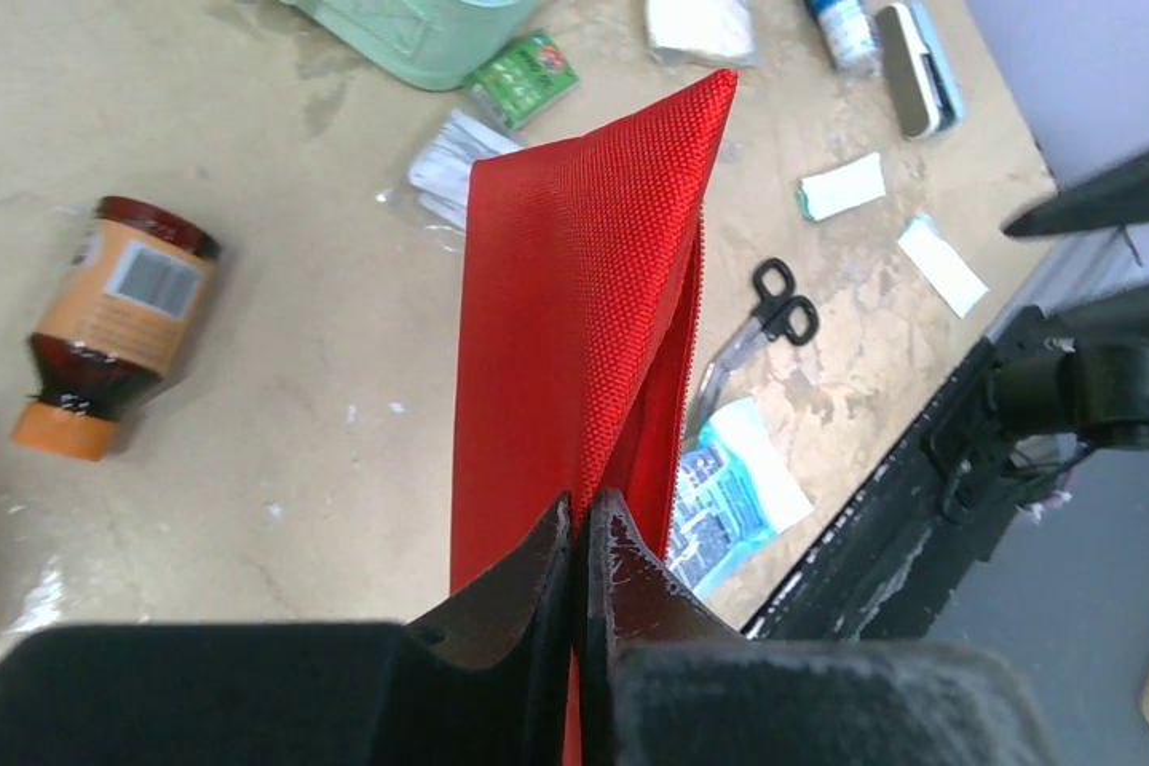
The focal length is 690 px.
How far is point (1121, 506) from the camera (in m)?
0.63
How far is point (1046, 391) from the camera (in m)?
0.50
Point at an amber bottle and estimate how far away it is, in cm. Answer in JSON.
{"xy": [110, 318], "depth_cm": 24.9}
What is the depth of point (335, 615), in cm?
31.4
